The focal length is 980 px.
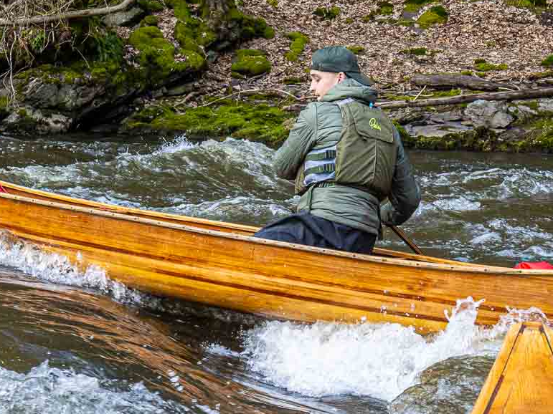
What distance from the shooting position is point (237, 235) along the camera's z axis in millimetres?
5963

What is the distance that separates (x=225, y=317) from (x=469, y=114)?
22.7 feet

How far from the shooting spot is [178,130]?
41.1ft

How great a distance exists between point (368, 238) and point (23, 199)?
7.97 ft

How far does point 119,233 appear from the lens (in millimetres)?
6273

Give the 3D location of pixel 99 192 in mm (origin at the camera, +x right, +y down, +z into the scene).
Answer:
(-1706, -142, 9300)

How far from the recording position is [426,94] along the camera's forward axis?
41.9ft

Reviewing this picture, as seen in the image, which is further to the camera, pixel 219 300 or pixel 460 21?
pixel 460 21

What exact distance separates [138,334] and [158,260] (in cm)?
70

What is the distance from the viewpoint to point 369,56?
14444mm

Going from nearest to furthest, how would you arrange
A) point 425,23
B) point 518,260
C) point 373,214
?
point 373,214 < point 518,260 < point 425,23

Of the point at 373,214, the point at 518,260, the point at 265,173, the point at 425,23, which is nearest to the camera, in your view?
the point at 373,214

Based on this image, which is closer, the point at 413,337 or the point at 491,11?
the point at 413,337

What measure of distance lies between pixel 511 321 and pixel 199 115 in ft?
25.8

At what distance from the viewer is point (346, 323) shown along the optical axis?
5801 mm

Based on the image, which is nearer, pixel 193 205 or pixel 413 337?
pixel 413 337

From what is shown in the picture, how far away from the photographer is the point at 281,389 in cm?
536

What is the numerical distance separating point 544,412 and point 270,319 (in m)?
2.75

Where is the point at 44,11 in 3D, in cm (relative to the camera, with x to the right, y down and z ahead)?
(-291, -245, 1194)

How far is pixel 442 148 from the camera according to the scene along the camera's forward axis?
11.9 m

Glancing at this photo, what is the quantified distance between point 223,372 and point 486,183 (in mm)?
5353

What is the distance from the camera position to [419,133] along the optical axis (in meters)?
12.0

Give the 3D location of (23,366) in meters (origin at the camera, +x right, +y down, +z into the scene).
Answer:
(-1.22, 0.77, 4.67)
